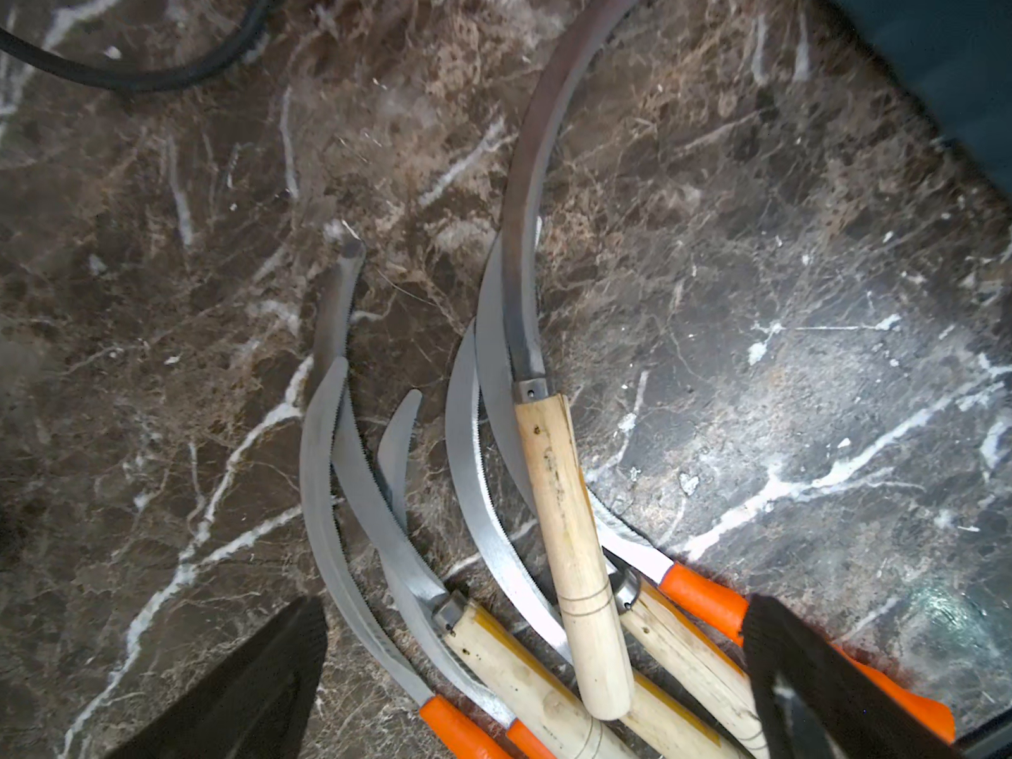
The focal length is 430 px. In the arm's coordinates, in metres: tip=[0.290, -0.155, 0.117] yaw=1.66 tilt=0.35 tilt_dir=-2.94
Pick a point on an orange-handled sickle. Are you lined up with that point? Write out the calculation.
Orange-handled sickle: at (707, 599)
Where the gripper would land: (544, 484)
Gap right in the picture ≈ 0.075 m
Gap up in the picture ≈ -0.059 m
Picture right, in the arm's axes = (cos(yaw), sin(yaw)) = (cos(1.66), sin(1.66)) = (-0.089, 0.996)
Picture up, in the arm's axes = (-sin(yaw), cos(yaw)) = (-0.996, -0.089)
Move = gap right × picture right + gap up × picture up = 0.075 × (-0.089, 0.996) + (-0.059) × (-0.996, -0.089) = (0.052, 0.080) m
New position = tip + move = (0.290, -0.155) + (0.052, 0.080) = (0.342, -0.075) m
Length of the move = √(0.052² + 0.080²) = 0.095 m
Lined up (within 0.02 m)? 0.095 ≥ 0.02, so no
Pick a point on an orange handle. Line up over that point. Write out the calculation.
Orange handle: at (458, 723)
Where the gripper would land: (544, 484)
Gap right in the picture ≈ -0.044 m
Gap up in the picture ≈ -0.127 m
Picture right, in the arm's axes = (cos(yaw), sin(yaw)) = (cos(1.66), sin(1.66)) = (-0.089, 0.996)
Picture up, in the arm's axes = (-sin(yaw), cos(yaw)) = (-0.996, -0.089)
Move = gap right × picture right + gap up × picture up = -0.044 × (-0.089, 0.996) + (-0.127) × (-0.996, -0.089) = (0.130, -0.033) m
New position = tip + move = (0.290, -0.155) + (0.130, -0.033) = (0.420, -0.188) m
Length of the move = √(0.130² + (-0.033)²) = 0.134 m
Lined up before moving (within 0.02 m)? 0.134 ≥ 0.02, so no
